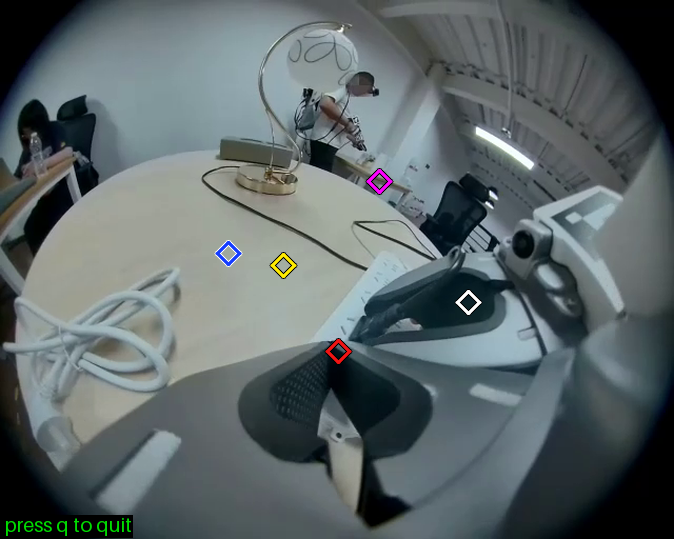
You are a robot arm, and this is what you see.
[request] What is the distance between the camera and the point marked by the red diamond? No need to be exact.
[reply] 10 centimetres
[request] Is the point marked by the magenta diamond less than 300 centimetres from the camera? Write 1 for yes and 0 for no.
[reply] 1
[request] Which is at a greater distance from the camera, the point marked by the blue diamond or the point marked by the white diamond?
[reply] The point marked by the blue diamond
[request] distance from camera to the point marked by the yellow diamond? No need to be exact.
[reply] 18 centimetres
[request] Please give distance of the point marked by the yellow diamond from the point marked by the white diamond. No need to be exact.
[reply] 18 centimetres
